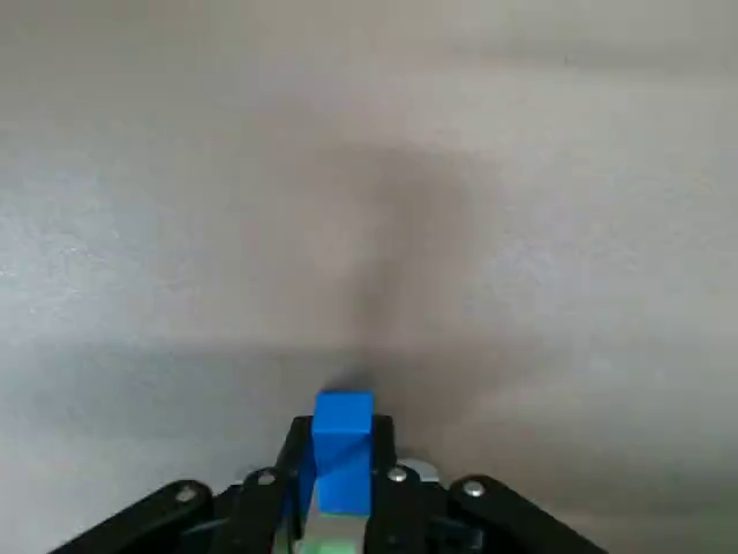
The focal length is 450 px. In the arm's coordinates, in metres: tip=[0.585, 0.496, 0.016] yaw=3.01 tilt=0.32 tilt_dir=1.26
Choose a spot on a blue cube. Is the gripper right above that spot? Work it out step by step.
Blue cube: pixel (341, 448)
Spot straight below the gripper: (346, 435)
Offset right in the picture: about 0.000 m
Offset up in the picture: about 0.009 m, after correcting for the viewing angle (in raw pixels, the point is below the landing spot)
Picture right, in the arm's axes = (cos(yaw), sin(yaw)) = (cos(3.01), sin(3.01)) = (-0.991, 0.131)
Picture up, in the arm's axes = (-sin(yaw), cos(yaw)) = (-0.131, -0.991)
Move = offset right * picture right + offset up * picture up = 0.000 * (-0.991, 0.131) + 0.009 * (-0.131, -0.991) = (-0.001, -0.009) m
New position = tip + move = (0.585, 0.496) + (-0.001, -0.009) = (0.584, 0.487) m
Distance to move = sqrt((-0.001)^2 + (-0.009)^2) = 0.009 m
Lined up (within 0.02 m)? 0.009 < 0.02, so yes
